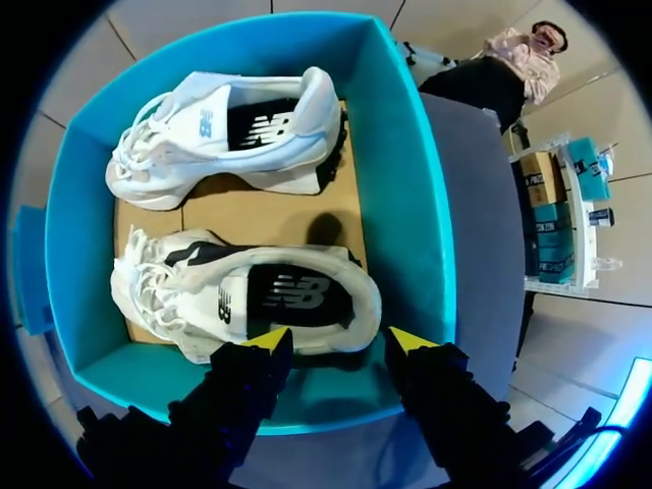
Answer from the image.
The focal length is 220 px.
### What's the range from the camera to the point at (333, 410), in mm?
About 102 millimetres.

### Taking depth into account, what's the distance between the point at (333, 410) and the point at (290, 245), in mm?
About 163 millimetres.

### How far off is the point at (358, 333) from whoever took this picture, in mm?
About 118 millimetres.

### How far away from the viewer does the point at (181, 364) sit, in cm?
About 14.9 centimetres.

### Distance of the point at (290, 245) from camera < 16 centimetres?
No.

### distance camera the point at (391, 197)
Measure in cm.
About 15.4 centimetres.

